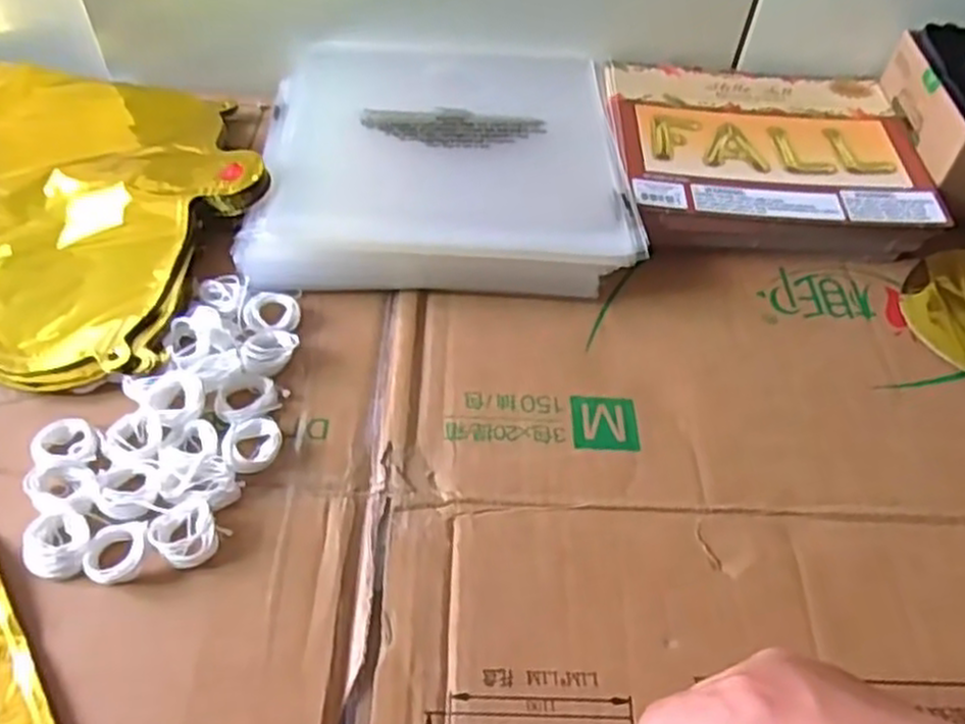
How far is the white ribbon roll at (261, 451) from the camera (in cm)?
38.2
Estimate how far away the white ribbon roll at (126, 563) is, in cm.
34.1
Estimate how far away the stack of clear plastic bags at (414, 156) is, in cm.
50.5
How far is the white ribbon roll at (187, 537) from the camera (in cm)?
34.9
